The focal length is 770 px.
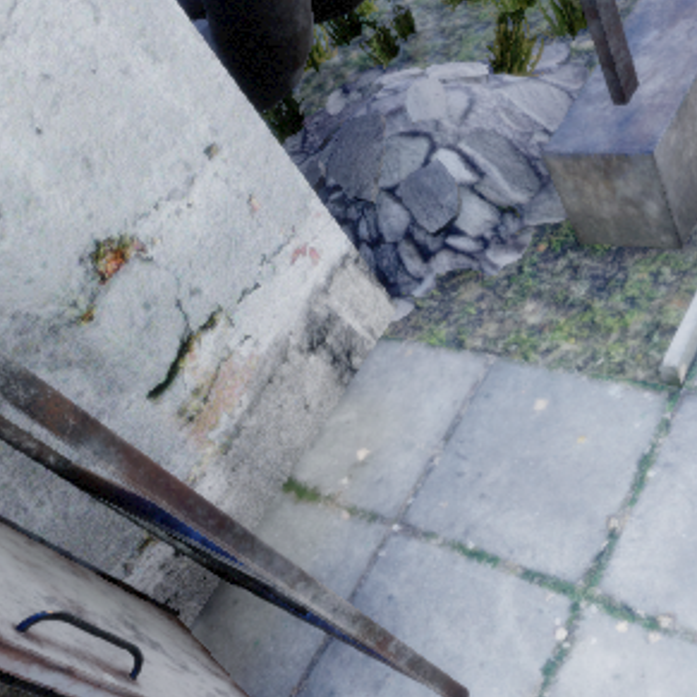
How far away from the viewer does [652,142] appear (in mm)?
3262

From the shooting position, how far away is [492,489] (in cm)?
329

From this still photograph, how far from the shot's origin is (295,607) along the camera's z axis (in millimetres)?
3080

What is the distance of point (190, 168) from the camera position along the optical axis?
349cm

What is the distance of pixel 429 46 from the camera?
639 cm

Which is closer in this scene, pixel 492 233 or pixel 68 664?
pixel 68 664

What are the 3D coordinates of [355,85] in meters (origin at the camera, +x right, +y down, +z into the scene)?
(0.11, -2.11, 6.63)

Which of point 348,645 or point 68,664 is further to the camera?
point 348,645

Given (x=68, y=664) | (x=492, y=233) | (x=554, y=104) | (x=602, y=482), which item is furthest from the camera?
(x=554, y=104)

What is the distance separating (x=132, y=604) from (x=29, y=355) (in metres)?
1.10

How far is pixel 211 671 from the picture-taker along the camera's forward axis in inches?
124

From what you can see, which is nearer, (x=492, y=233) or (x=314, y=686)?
(x=314, y=686)

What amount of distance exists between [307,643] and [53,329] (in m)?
1.65

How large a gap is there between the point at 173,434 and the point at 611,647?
210cm

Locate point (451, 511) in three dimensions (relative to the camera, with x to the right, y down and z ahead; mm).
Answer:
(471, 739, 3338)

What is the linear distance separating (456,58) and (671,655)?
484 centimetres

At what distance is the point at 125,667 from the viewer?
2.45 meters

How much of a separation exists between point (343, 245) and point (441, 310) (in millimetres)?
636

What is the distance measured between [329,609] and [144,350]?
167 cm

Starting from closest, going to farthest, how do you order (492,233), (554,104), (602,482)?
(602,482), (492,233), (554,104)

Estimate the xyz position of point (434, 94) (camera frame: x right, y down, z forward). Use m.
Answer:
(0.55, -1.49, 4.75)

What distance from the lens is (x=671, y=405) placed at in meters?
3.06

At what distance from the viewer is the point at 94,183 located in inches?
127
